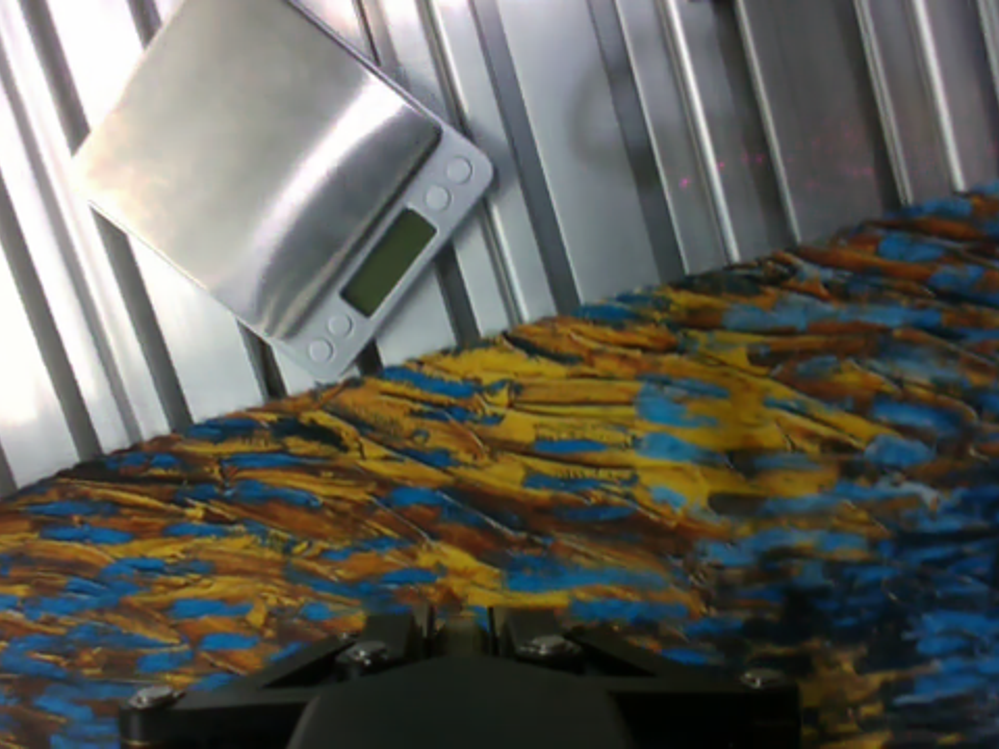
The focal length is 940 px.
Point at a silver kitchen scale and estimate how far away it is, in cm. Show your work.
Location: (269, 163)
Edges: (141, 64), (415, 277)
Apparent size = sqrt((415 - 141)^2 + (277 - 64)^2) = 347 px
Physical size: about 12.0 cm
Depth = focal length * physical size / apparent size = 940 * 12.0 / 347 = 32.5 cm
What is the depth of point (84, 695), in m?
0.392
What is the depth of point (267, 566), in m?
0.375
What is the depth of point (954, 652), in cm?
35.9
